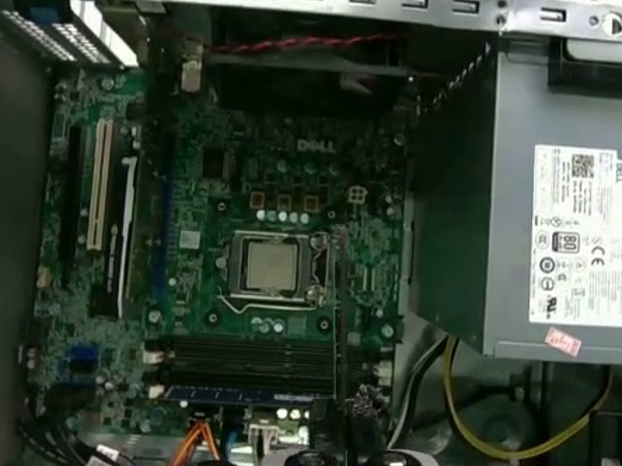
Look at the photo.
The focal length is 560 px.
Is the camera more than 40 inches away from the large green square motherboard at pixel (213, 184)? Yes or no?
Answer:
no
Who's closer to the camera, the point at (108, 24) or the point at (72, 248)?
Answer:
the point at (108, 24)
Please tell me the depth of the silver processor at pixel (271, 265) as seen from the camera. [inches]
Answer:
14.7 inches
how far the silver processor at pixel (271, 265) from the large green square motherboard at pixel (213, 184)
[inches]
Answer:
2.7 inches
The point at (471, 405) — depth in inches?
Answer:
15.5 inches
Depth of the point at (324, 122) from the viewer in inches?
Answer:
15.0 inches
